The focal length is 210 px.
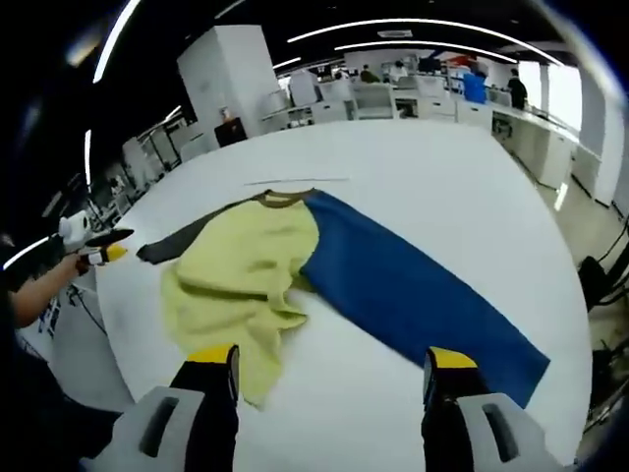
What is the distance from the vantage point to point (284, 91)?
2038 millimetres

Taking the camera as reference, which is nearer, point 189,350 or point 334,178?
point 189,350

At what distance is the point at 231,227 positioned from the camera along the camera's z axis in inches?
13.65

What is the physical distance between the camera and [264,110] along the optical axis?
2.27 meters

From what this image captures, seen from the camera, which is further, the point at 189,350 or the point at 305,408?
the point at 189,350

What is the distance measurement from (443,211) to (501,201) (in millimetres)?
139

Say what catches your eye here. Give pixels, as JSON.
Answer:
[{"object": "person", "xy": [39, 287]}]

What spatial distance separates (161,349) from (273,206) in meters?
0.32

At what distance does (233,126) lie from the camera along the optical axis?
2158 mm

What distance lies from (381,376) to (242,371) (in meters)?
0.14

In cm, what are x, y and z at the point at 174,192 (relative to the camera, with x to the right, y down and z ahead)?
(-72.4, -28.9, 78.1)

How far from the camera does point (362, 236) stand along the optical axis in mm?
281

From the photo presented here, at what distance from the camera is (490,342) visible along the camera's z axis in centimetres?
13.9

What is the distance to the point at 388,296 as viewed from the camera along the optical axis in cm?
20.8

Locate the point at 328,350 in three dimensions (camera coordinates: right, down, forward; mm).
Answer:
(3, 93, 183)

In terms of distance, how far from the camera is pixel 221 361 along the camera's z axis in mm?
82

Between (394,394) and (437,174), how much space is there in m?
0.40

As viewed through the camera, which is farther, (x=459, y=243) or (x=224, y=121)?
(x=224, y=121)
